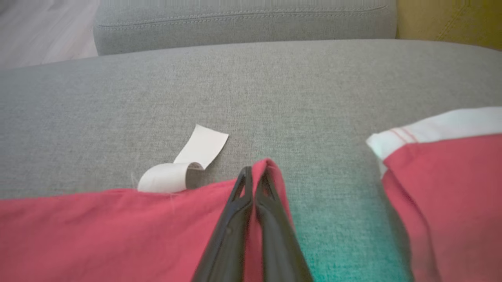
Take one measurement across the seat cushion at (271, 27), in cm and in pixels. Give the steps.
Physical size ≈ 50.5 cm
Endpoints: (94, 27), (395, 27)
Size in the image = 395 - 94 = 301 px
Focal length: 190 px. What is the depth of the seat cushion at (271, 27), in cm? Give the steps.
Depth = focal length · physical size / size in the image = 190 · 50.5 / 301 = 31.9 cm
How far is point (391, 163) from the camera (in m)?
0.08
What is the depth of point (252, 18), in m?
0.29
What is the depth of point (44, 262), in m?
0.09
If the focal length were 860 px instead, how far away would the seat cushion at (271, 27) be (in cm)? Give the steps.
Depth = focal length · physical size / size in the image = 860 · 50.5 / 301 = 144.3 cm
